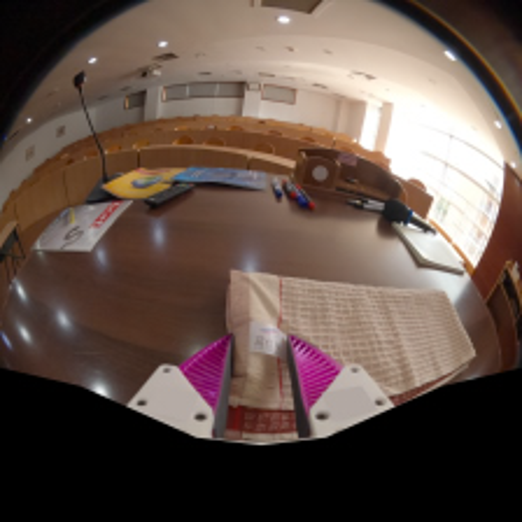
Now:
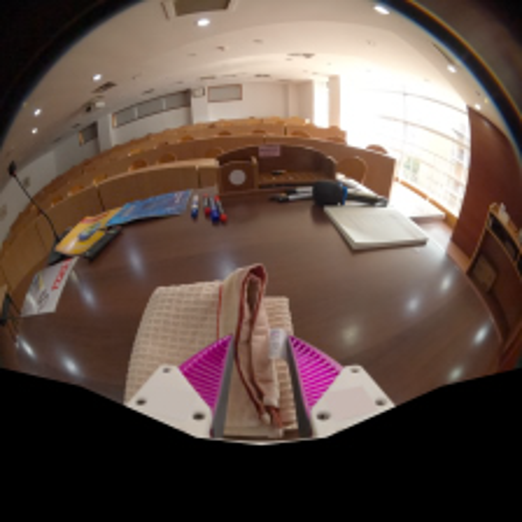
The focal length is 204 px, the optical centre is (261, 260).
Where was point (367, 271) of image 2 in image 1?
[431, 282]
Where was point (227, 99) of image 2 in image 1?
[280, 100]
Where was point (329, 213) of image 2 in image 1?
[399, 229]
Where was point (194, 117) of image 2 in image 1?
[244, 110]
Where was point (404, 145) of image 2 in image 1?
[440, 186]
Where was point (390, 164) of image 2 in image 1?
[427, 201]
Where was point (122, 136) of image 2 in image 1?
[169, 110]
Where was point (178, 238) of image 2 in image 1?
[267, 211]
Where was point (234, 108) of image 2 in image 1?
[285, 110]
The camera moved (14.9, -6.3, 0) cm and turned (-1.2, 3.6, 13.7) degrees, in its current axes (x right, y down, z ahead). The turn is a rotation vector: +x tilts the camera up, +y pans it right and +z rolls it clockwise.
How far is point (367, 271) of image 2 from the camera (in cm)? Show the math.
Same point in image 1: (431, 282)
Lens distortion: too large to triangulate
Estimated depth ≈ 33.6 cm
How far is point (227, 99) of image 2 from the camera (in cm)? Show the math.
Same point in image 1: (280, 100)
Lens distortion: too large to triangulate
Estimated depth ≈ 480.2 cm
